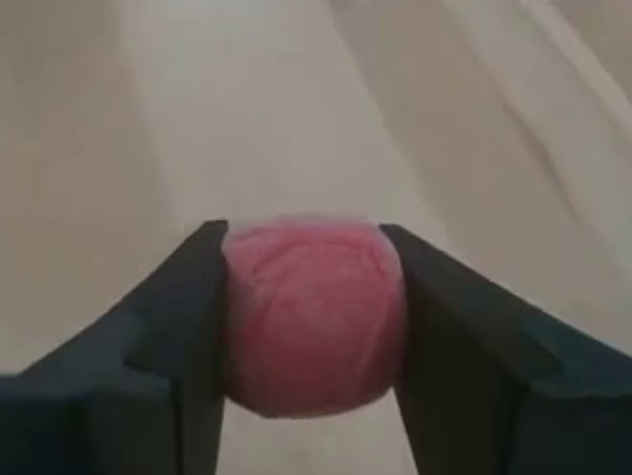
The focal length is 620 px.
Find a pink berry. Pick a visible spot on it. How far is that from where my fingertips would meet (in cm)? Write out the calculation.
Where the fingertips would meet: at (307, 275), depth ≈ 10.9 cm
Pink berry: at (313, 318), depth ≈ 8.2 cm
Ahead = object depth - fingertip depth = 8.2 - 10.9 = -2.7 cm
Right of the fingertips ≈ -0.2 cm
Down from the fingertips ≈ 0.1 cm
Distance = sqrt(ahead^2 + right^2 + down^2) = sqrt((-2.7)^2 + (-0.2)^2 + 0.1^2) = 2.7 cm
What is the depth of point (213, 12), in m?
0.29
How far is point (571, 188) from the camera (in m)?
0.23
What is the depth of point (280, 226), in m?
0.09
